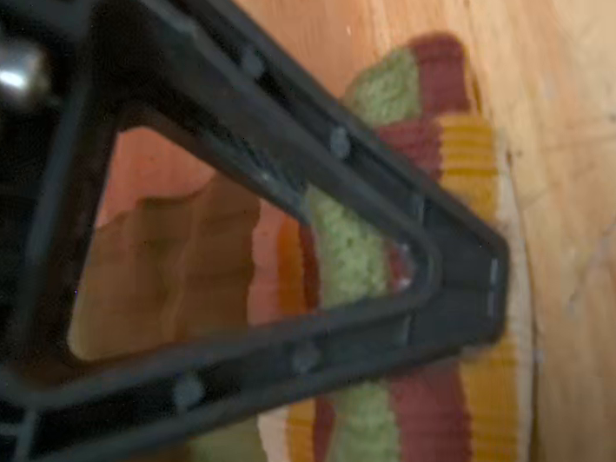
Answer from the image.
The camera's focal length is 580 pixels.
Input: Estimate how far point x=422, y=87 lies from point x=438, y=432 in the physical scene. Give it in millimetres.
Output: 54
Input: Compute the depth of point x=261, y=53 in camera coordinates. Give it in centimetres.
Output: 7.2
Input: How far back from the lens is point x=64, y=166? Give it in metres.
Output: 0.064
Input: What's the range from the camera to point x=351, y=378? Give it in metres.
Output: 0.075
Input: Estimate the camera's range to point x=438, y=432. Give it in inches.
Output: 3.3
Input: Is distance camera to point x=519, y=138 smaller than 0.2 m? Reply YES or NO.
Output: YES
